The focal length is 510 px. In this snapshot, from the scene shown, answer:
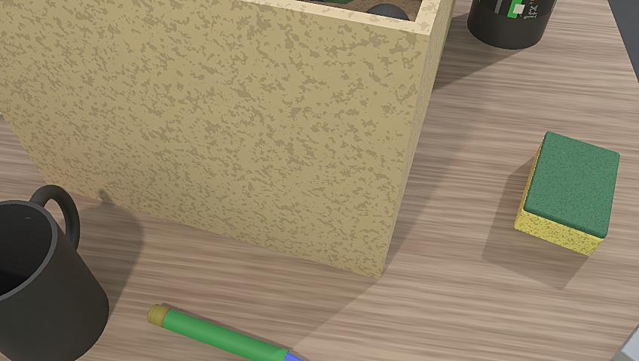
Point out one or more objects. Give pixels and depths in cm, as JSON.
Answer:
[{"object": "mug", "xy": [57, 289], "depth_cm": 30.2}, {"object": "sponge", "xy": [569, 193], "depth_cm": 40.4}]

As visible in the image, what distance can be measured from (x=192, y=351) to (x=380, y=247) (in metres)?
0.150

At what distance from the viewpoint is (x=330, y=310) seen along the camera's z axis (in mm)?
373

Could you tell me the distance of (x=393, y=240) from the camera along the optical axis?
413 millimetres

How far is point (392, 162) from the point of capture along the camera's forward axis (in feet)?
0.942

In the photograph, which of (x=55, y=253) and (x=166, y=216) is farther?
(x=166, y=216)

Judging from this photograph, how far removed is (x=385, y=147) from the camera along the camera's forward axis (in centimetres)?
28.0

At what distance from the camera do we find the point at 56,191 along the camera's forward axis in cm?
34.9

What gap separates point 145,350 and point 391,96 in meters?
0.247

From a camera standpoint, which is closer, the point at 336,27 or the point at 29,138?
the point at 336,27

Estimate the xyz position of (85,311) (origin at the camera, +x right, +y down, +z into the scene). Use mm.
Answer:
(-155, 87, 335)

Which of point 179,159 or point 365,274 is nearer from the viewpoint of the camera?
point 179,159

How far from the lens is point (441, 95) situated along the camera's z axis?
0.525 meters

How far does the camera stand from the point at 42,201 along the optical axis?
0.334 metres

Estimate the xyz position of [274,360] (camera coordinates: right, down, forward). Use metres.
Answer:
(-0.030, 0.120, 0.337)

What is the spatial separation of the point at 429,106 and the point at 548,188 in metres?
0.153

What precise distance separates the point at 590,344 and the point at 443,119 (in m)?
0.239

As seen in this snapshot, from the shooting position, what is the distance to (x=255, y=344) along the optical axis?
343mm
